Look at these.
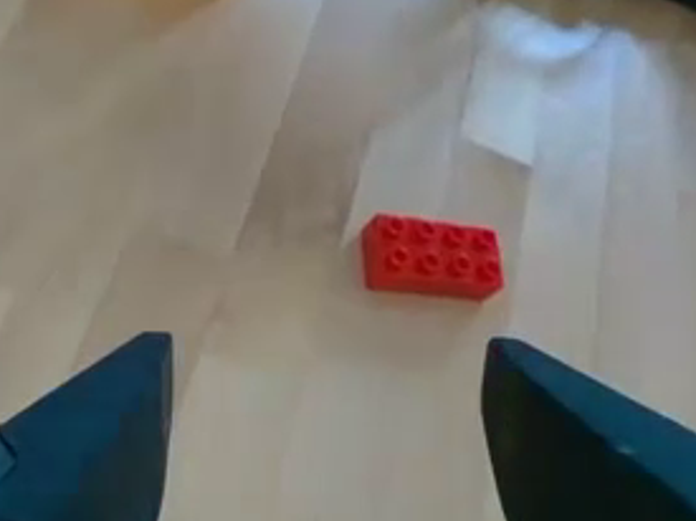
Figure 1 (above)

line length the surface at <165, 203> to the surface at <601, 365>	0.234 m
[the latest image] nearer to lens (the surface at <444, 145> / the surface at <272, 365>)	the surface at <272, 365>
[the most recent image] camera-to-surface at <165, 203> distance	0.380 m
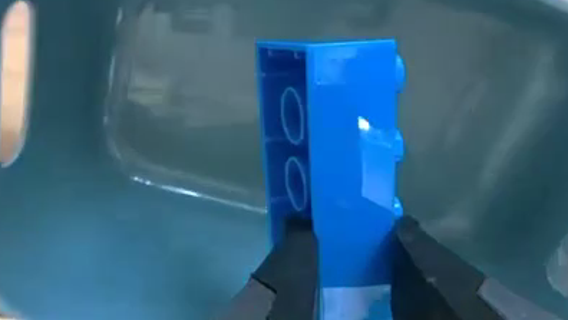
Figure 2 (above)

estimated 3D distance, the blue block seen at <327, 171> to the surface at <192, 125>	0.126 m
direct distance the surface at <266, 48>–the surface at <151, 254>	0.116 m
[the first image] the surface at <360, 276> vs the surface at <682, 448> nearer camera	the surface at <682, 448>
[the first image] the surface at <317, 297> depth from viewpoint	0.390 m
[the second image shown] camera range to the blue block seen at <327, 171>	0.091 m
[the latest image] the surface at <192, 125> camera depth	0.207 m
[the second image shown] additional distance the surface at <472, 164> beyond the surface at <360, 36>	0.030 m
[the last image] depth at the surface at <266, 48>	0.103 m
